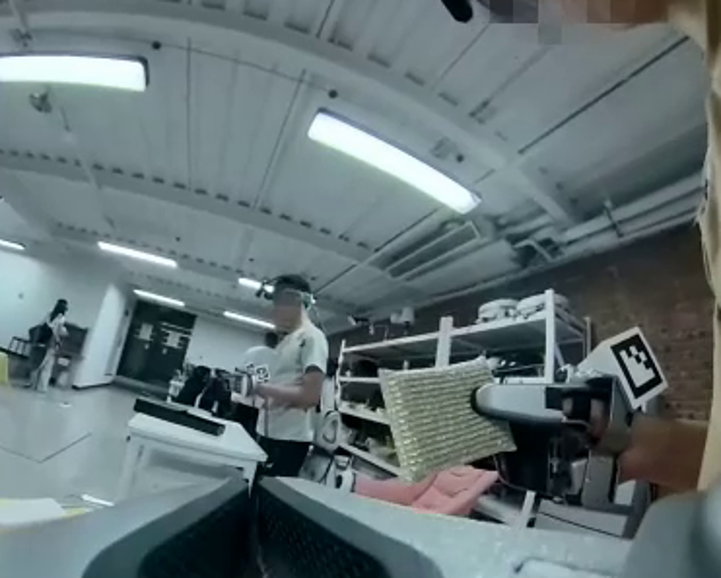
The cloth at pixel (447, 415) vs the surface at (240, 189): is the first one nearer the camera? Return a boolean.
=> True
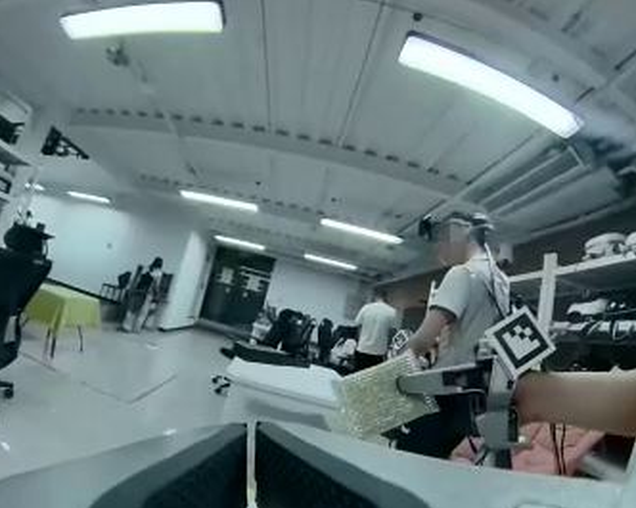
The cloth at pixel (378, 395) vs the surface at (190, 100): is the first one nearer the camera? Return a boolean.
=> True
